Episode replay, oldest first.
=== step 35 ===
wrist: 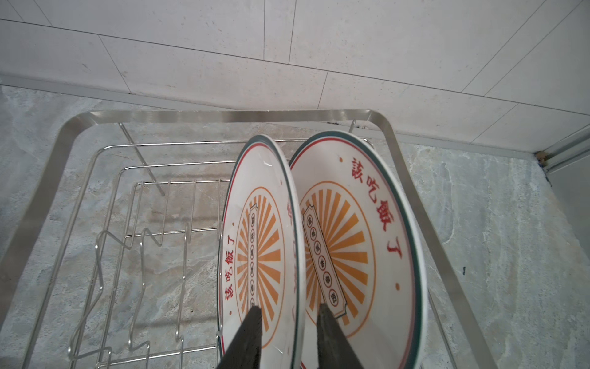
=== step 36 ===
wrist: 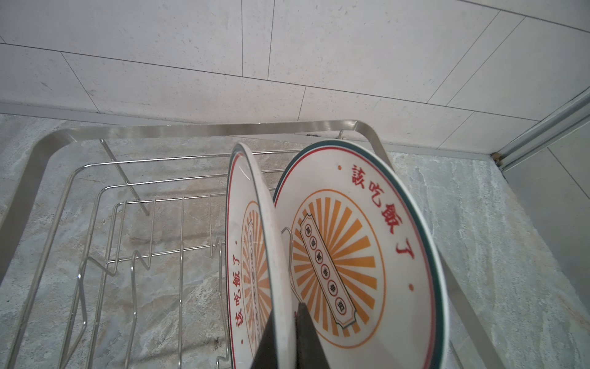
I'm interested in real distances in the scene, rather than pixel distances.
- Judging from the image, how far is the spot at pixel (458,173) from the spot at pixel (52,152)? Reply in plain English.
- Looks like 55.9 cm.
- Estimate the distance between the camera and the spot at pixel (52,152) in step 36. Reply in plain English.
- That's 16.6 cm.
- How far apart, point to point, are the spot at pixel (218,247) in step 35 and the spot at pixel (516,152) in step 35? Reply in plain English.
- About 56.3 cm.
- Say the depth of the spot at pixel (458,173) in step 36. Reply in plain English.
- Its depth is about 38.6 cm.
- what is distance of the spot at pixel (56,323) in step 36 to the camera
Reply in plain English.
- I'd estimate 19.8 cm.
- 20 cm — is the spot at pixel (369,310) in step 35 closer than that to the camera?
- yes
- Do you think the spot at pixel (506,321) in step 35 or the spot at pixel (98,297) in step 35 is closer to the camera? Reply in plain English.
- I'd say the spot at pixel (98,297) in step 35.
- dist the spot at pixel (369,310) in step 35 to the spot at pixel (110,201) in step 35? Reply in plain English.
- 31.4 cm or so.
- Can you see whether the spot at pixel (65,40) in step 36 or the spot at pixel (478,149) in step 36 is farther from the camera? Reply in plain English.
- The spot at pixel (478,149) in step 36 is more distant.
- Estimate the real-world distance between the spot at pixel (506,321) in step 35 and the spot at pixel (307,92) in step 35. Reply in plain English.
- The distance is about 39.9 cm.
